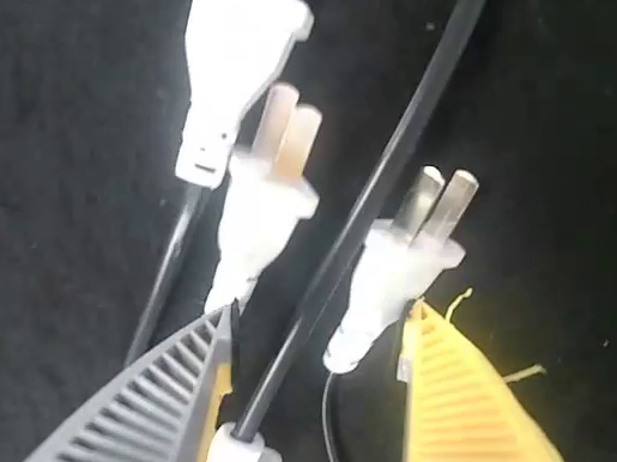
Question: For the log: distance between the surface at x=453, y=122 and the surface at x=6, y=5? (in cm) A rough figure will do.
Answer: The real-world distance between the surface at x=453, y=122 and the surface at x=6, y=5 is approximately 10 cm.

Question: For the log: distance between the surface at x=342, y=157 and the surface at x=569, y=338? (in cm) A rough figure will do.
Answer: The real-world distance between the surface at x=342, y=157 and the surface at x=569, y=338 is approximately 7 cm.

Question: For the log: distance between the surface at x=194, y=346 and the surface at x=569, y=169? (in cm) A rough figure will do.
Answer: The real-world distance between the surface at x=194, y=346 and the surface at x=569, y=169 is approximately 9 cm.

